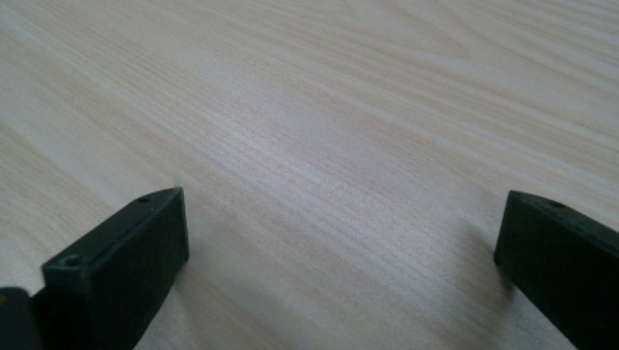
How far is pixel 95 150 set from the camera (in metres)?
0.118

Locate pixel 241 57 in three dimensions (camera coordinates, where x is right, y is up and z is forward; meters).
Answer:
(-0.029, 0.051, 0.137)

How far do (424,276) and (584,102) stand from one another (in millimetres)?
99

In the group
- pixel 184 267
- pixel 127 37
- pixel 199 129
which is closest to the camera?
pixel 184 267

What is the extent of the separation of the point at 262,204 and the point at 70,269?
0.203 ft

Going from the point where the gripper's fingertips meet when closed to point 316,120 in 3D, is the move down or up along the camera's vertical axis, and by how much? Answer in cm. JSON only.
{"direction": "up", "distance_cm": 2.8}

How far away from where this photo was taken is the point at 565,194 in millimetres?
109

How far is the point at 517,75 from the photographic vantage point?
0.132 meters

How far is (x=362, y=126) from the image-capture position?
0.400 ft

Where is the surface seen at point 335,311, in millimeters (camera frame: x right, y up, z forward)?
(8, -41, 94)

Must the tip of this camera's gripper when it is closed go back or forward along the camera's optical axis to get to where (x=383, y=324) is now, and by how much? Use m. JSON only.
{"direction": "back", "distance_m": 0.020}

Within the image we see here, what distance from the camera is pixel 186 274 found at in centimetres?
9.9

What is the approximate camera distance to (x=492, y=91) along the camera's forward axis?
0.422 ft

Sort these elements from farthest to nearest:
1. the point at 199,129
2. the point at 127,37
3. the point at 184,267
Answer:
1. the point at 127,37
2. the point at 199,129
3. the point at 184,267

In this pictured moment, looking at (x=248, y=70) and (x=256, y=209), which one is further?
(x=248, y=70)

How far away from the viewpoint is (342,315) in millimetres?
93

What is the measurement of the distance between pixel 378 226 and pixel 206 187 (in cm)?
6.1

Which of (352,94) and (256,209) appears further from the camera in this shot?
(352,94)

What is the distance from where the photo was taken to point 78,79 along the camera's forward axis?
0.435 feet

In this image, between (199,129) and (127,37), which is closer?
(199,129)

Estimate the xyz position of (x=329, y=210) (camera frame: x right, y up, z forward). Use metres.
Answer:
(0.007, -0.012, 0.107)

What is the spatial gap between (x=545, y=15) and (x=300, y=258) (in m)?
0.159

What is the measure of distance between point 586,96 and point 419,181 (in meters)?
0.081

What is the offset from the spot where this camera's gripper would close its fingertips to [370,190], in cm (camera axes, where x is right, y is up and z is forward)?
(1.2, 0.1, -0.2)

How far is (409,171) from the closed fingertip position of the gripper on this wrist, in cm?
2.8

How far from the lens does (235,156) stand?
116 mm
